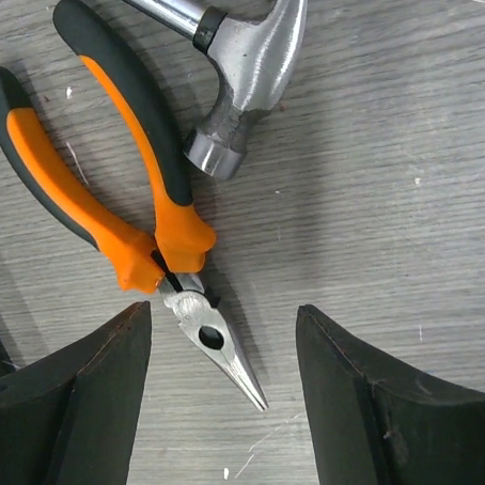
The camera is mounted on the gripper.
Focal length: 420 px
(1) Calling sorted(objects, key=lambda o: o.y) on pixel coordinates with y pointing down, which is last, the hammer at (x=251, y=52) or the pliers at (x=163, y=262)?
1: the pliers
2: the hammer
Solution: 1
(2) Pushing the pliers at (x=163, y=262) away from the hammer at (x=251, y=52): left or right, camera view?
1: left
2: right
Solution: 1
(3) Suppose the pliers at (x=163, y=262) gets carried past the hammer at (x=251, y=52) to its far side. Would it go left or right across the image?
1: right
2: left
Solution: 1
